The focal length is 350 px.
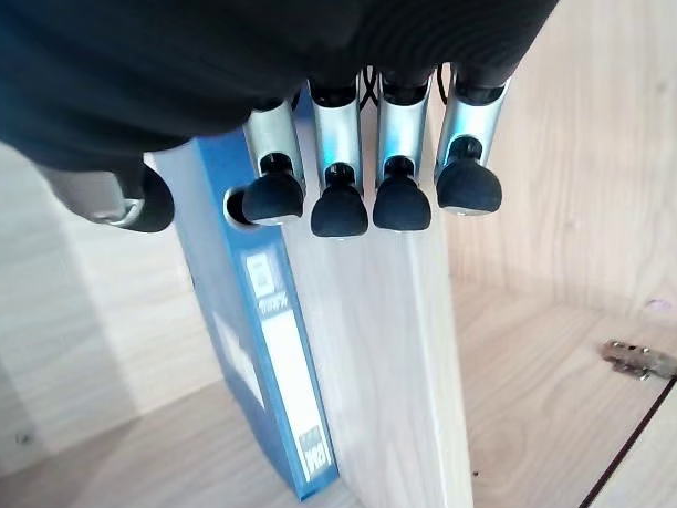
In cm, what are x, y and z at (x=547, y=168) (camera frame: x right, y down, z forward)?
(25.6, -10.4, 44.9)

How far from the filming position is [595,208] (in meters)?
0.414

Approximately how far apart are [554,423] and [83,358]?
451 mm

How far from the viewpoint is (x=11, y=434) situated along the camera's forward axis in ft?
1.090

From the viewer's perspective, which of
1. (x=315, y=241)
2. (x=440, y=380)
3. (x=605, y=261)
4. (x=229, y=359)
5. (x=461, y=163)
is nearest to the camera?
(x=461, y=163)

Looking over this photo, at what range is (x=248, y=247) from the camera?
200mm

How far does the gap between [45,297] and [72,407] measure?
124mm

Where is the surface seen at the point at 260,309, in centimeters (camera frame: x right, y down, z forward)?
(-4.7, 3.4, 20.9)

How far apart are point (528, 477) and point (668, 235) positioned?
0.959 feet

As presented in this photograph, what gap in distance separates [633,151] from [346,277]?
1.240ft

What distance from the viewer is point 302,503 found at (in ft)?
0.802

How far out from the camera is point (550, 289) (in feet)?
1.564

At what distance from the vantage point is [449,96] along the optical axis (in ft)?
0.355

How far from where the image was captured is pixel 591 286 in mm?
434

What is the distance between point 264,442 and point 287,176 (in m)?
0.252

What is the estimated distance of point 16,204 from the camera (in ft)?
1.041

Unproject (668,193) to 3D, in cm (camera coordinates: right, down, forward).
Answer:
(32.2, -5.9, 35.6)

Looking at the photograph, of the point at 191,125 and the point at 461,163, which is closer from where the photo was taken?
the point at 191,125

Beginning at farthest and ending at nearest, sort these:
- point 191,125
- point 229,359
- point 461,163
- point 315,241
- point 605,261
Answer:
1. point 605,261
2. point 229,359
3. point 315,241
4. point 461,163
5. point 191,125

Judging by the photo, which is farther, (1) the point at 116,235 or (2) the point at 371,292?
(1) the point at 116,235

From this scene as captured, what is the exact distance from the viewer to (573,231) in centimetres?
44.0

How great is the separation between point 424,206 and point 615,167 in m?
0.396

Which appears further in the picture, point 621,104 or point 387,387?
point 621,104
